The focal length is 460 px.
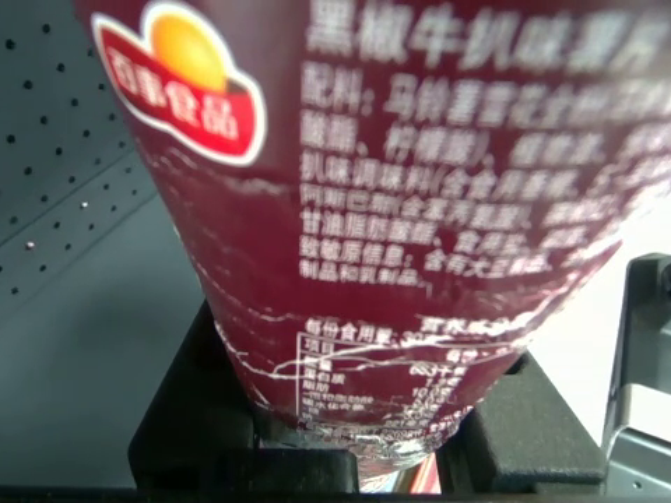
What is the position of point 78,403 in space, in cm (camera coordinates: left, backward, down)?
(21.3, -36.0, 12.6)

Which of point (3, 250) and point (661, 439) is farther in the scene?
point (661, 439)

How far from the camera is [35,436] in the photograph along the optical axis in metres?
0.34

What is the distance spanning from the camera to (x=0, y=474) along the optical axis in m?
0.32

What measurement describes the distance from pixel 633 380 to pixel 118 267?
21.11 inches

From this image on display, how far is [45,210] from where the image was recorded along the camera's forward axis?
309 mm

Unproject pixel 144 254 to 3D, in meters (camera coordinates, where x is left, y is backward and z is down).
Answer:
(0.174, -0.402, 0.003)

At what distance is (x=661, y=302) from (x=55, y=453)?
66.0 cm

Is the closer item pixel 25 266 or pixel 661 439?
pixel 25 266

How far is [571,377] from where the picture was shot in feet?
1.88

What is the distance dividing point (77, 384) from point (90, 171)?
0.18 metres

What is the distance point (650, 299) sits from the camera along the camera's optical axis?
57.5 cm

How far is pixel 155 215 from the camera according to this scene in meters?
0.41

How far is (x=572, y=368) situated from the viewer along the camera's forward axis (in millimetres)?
582

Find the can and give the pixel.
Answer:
(413,210)

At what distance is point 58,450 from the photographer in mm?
349

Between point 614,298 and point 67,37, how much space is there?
68.2 cm
